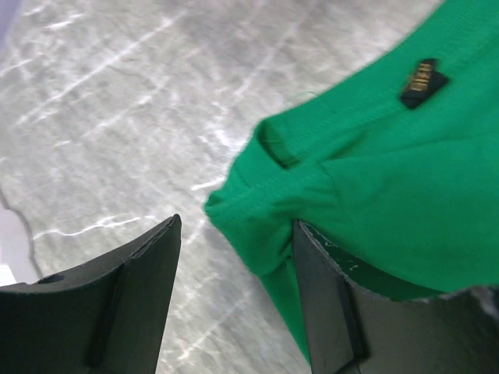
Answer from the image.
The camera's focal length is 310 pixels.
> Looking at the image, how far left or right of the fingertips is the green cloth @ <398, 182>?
Right by 6.9 centimetres
